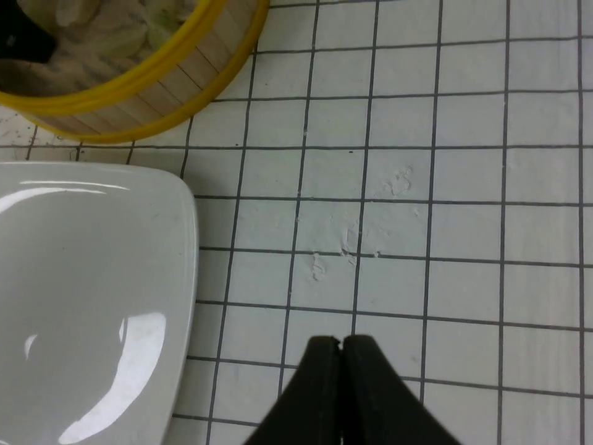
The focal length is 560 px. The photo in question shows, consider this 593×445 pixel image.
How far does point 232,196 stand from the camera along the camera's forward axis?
0.425m

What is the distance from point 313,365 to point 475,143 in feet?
1.049

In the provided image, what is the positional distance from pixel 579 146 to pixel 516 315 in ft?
0.393

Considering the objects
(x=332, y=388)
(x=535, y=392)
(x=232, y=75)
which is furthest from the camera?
(x=232, y=75)

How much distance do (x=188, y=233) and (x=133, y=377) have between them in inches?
4.39

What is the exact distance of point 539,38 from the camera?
39.0 centimetres

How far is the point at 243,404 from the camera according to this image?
15.23 inches

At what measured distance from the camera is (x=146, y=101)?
0.413 m

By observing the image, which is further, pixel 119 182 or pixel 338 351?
pixel 119 182

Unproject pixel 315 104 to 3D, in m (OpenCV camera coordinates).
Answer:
(0.015, -0.089, 0.424)

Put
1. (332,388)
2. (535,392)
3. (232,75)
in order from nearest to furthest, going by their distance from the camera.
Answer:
(332,388)
(535,392)
(232,75)

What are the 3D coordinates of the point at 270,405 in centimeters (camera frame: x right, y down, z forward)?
(-1.8, 12.5, 38.2)

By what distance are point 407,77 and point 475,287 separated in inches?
6.30

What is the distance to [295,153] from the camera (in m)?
0.419

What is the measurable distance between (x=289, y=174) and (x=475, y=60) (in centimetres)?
15.6

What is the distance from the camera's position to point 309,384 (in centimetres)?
9.3

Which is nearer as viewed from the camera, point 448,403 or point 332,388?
point 332,388

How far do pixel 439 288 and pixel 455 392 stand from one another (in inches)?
2.62

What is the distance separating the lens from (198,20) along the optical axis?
38.5 cm

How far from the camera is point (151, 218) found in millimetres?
431

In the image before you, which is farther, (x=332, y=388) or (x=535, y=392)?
(x=535, y=392)

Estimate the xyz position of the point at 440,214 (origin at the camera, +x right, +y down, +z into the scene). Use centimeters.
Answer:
(9.8, -0.6, 38.0)

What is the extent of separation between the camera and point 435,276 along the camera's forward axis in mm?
371
